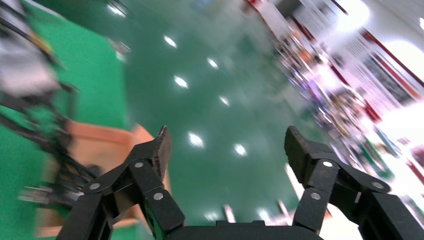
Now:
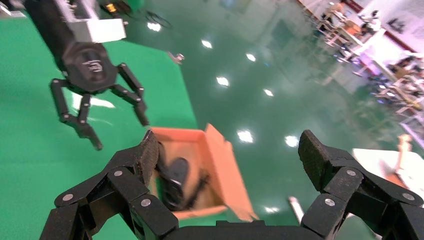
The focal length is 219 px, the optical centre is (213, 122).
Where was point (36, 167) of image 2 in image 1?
out of view
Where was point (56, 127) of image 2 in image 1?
out of view
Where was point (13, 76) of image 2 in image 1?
out of view
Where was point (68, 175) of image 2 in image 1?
out of view
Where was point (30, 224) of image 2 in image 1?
out of view
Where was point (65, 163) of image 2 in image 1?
out of view
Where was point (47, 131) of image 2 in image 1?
out of view
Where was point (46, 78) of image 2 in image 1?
out of view
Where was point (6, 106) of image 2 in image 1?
out of view
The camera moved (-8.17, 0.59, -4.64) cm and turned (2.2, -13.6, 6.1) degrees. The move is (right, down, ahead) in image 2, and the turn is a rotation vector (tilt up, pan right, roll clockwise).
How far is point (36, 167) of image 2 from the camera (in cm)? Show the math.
Match in image 1: out of view, so can't triangulate
Depth by eye ~ 46.8 cm
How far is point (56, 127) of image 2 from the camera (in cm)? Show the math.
Match in image 1: out of view, so can't triangulate
Depth by eye ~ 54.0 cm
